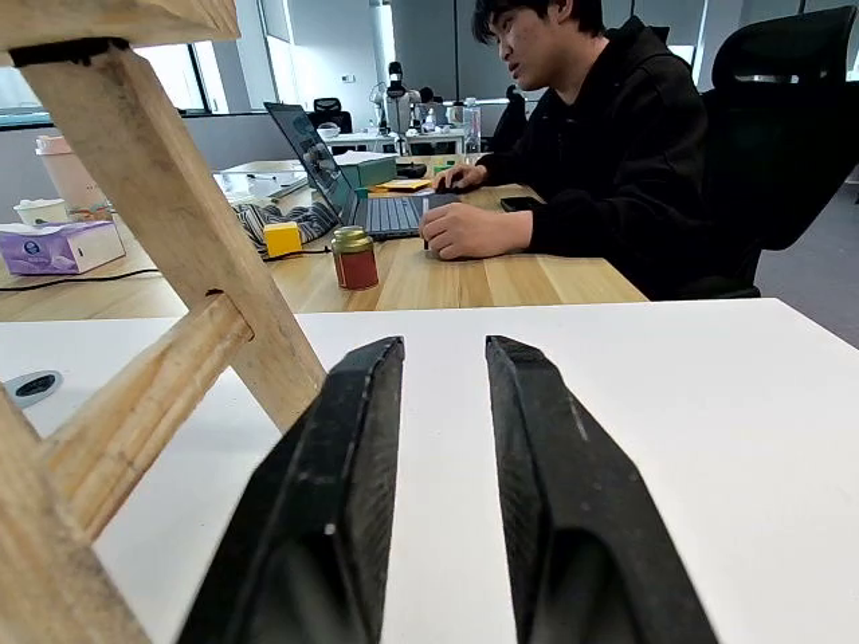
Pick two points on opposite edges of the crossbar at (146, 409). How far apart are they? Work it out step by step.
Real size ≈ 2.4 cm
Edges: (110, 381), (175, 432)
Size in pixels = √((175 − 110)² + (432 − 381)²) = 83 px
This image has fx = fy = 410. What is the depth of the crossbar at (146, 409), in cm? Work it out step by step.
Distance from the camera = focal length × real size ÷ size in pixels = 410 × 2.4 ÷ 83 = 11.9 cm
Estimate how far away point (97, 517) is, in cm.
9.3
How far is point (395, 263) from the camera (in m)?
0.62
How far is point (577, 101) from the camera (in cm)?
83.2
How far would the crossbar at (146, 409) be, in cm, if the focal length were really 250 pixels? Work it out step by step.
Distance from the camera = focal length × real size ÷ size in pixels = 250 × 2.4 ÷ 83 = 7.2 cm
